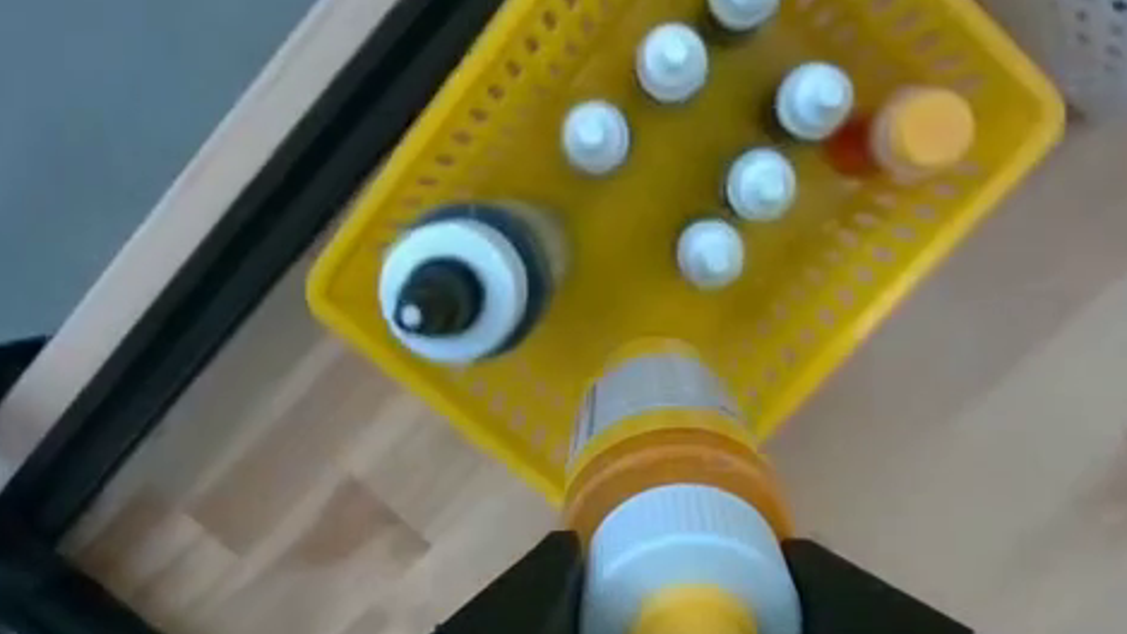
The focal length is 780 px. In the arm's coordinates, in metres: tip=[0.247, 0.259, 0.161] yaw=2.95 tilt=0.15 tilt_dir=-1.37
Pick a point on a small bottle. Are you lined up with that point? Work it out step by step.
Small bottle: pixel (664, 558)
Where the gripper would land: (681, 567)
Offset right in the picture ≈ -0.003 m
Offset up in the picture ≈ 0.009 m
Picture right, in the arm's axes = (cos(yaw), sin(yaw)) = (cos(2.95), sin(2.95)) = (-0.982, 0.190)
Picture up, in the arm's axes = (-sin(yaw), cos(yaw)) = (-0.190, -0.982)
Move = offset right × picture right + offset up × picture up = -0.003 × (-0.982, 0.190) + 0.009 × (-0.190, -0.982) = (0.001, -0.009) m
Target = tip + move = (0.247, 0.259) + (0.001, -0.009) = (0.248, 0.250) m
Distance to move = √(0.001² + (-0.009)²) = 0.009 m
Lined up (within 0.02 m)? 0.009 < 0.02, so yes
